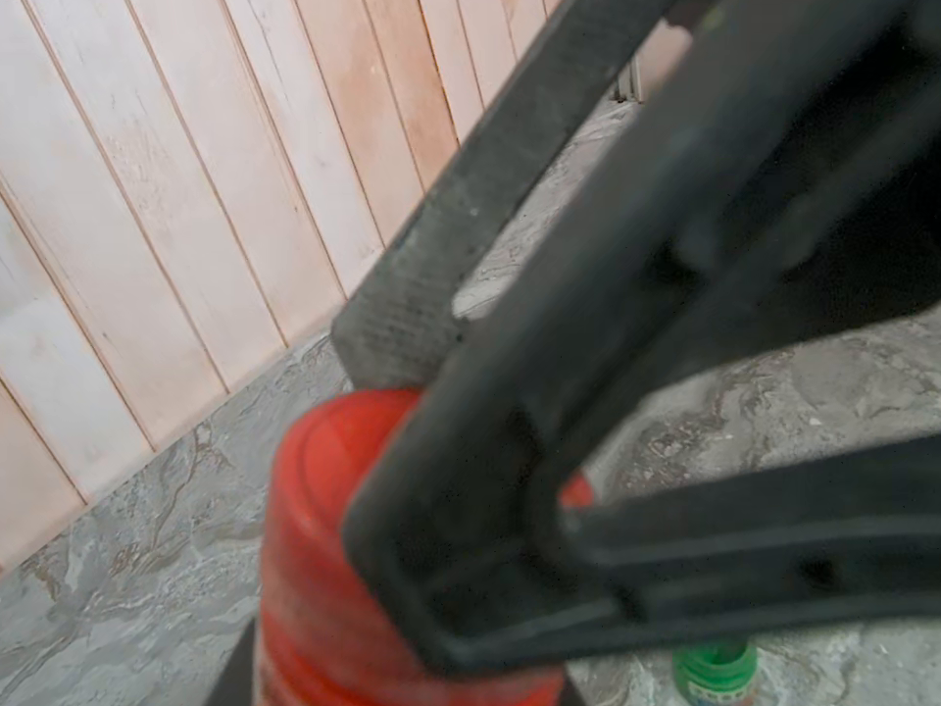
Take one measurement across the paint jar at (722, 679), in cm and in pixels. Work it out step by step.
Physical span ≈ 3.2 cm
Edge pixels: (676, 686), (756, 674)
Span in the image = √((756 − 676)² + (686 − 674)²) = 81 px
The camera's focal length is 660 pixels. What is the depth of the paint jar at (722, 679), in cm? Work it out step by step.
Depth = focal length × physical span ÷ span in the image = 660 × 3.2 ÷ 81 = 26.1 cm
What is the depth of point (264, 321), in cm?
58.7
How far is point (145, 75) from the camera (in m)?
0.490
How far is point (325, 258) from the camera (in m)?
0.616
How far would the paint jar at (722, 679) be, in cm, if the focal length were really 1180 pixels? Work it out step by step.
Depth = focal length × physical span ÷ span in the image = 1180 × 3.2 ÷ 81 = 46.6 cm
